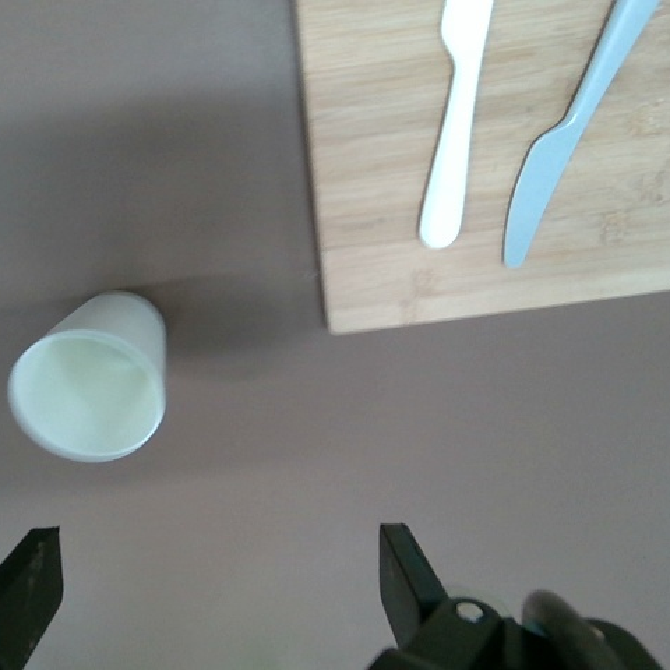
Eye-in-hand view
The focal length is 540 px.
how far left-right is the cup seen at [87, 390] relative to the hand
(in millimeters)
left: 88 millimeters
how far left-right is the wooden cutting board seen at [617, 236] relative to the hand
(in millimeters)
right: 222 millimeters
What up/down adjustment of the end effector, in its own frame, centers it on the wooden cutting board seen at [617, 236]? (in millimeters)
up: 100 millimeters
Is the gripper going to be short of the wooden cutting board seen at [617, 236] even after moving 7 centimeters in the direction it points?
yep
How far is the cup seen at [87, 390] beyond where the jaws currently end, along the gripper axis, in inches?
6.3 inches
